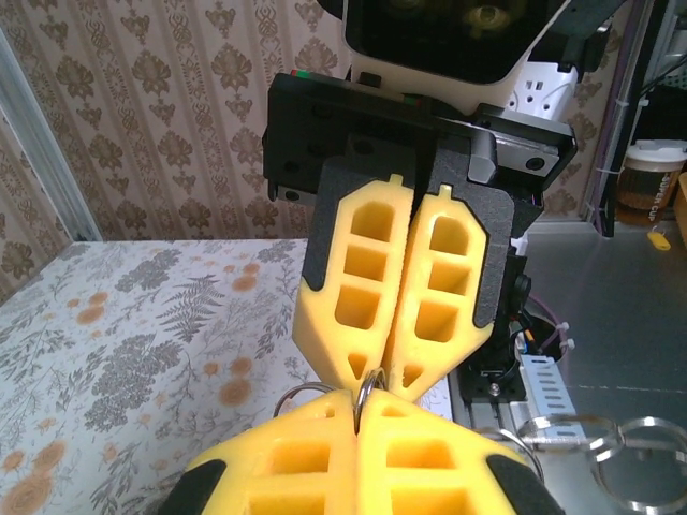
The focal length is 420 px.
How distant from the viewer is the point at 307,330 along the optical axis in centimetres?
11.2

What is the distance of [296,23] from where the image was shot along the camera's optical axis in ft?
2.079

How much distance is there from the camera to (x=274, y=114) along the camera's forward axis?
0.130 m

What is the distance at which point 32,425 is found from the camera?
19.09 inches

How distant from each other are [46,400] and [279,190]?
53.3 cm

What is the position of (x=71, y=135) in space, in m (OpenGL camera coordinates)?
(-0.519, 0.231, -0.779)

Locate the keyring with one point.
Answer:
(371, 387)

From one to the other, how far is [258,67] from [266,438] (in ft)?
2.322

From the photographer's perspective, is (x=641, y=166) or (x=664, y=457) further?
(x=641, y=166)

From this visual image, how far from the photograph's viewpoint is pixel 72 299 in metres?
0.680

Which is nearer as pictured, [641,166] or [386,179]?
[386,179]

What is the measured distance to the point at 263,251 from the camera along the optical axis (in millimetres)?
759

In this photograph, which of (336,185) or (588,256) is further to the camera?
(588,256)

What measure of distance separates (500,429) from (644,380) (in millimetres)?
189

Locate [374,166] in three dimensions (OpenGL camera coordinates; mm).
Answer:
(8, 26, -120)

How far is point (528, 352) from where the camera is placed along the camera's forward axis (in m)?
0.529

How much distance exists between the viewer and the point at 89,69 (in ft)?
2.309

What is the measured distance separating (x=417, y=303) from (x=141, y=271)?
728mm
